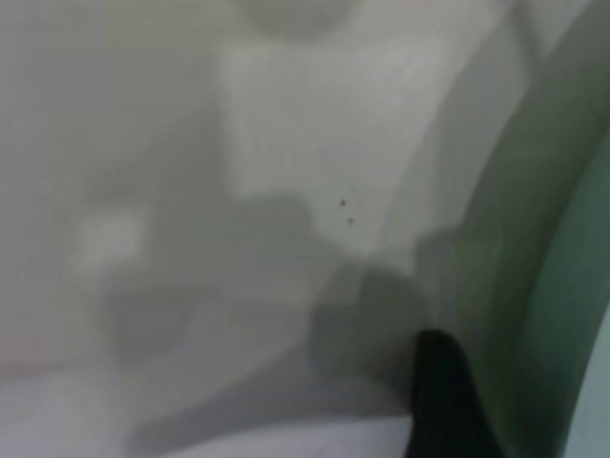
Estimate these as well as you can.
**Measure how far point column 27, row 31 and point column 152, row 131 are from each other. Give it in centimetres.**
2.0cm

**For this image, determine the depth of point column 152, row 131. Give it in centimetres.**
9.0cm

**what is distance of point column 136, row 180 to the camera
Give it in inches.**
3.6in

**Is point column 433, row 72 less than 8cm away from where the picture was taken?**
nope

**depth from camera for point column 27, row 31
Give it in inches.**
3.2in

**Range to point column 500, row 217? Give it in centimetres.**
12.1cm

